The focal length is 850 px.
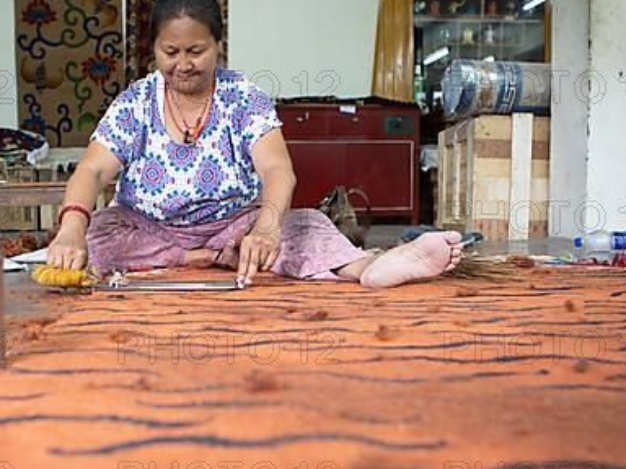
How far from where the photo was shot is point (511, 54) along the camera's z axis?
7.47m

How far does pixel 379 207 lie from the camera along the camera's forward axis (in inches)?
243

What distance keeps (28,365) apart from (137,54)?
225 inches

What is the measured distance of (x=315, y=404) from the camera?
1051mm

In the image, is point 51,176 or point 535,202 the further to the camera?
point 51,176

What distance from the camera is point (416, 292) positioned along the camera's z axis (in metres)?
2.13

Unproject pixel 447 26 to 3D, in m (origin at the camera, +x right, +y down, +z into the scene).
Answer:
(1.13, -1.75, 7.31)

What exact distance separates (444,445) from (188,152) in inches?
63.2

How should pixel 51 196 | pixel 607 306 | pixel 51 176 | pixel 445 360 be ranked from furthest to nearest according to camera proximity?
pixel 51 176, pixel 51 196, pixel 607 306, pixel 445 360

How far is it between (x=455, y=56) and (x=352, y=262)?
17.8ft

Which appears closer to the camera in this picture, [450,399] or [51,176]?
[450,399]

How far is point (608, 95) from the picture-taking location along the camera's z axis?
4.11 metres

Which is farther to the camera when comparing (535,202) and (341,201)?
(535,202)

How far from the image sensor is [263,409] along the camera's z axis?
1.03 m

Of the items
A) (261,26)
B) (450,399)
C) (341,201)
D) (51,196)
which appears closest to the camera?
(450,399)

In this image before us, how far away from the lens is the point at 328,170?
619cm

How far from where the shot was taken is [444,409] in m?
1.04

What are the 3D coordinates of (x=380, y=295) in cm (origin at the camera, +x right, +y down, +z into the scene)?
(16, 15, 206)

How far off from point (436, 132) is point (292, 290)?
5.24 m

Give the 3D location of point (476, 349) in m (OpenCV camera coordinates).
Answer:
(0.27, 0.19, 1.42)

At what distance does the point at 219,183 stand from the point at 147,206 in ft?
0.77

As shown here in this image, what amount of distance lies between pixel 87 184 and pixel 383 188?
166 inches

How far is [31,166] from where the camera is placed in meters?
5.50
